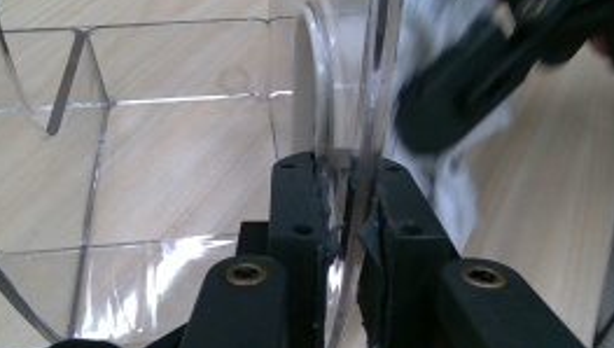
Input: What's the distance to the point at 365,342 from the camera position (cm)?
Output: About 16.9 cm.
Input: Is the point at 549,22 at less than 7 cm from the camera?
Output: No.
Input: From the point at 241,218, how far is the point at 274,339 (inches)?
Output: About 5.5 in.
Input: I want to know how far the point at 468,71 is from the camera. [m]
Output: About 0.132 m.
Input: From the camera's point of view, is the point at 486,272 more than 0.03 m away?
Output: Yes.
